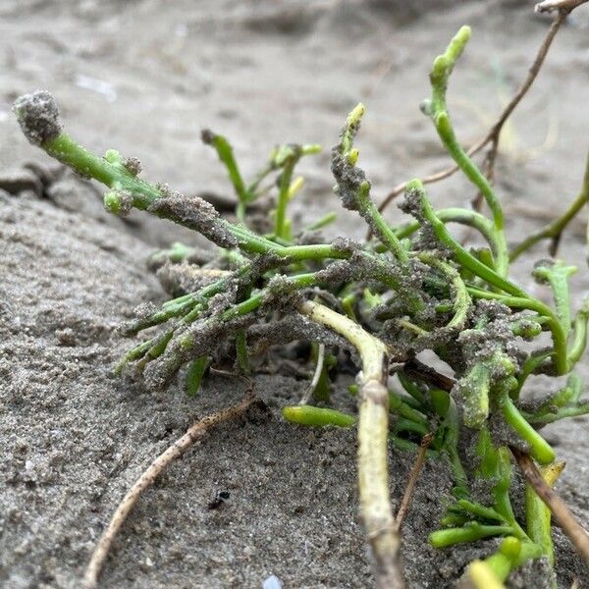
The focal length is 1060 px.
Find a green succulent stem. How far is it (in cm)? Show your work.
Position in the image: (452, 140)
Edge pixels: (438, 56), (503, 276)
Size in pixels = √((503 - 438)² + (276 - 56)²) = 229 px
Real size ≈ 4.6 cm
Distance = focal length · real size / size in pixels = 1060 · 4.6 / 229 = 21.3 cm
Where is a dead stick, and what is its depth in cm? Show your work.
Position in the image: (500, 120)
Edge pixels: (368, 238), (586, 0)
Size in pixels = √((586 - 368)² + (238 - 0)²) = 323 px
Real size ≈ 7.4 cm
Distance = focal length · real size / size in pixels = 1060 · 7.4 / 323 = 24.3 cm
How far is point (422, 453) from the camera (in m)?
0.19
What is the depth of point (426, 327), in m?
0.19
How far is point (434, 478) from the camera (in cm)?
19.0
